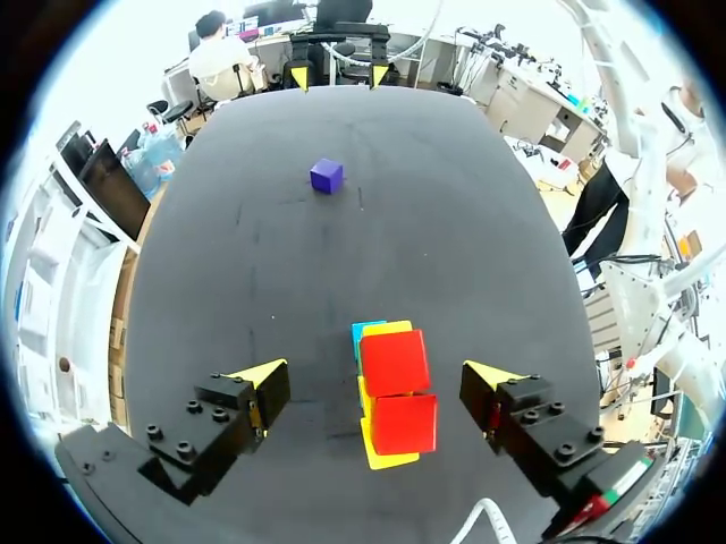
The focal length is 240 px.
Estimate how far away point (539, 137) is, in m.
1.412
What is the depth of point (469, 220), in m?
0.303
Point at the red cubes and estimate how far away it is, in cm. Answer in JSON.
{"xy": [395, 363], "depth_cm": 10.8}
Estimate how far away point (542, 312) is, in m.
0.259
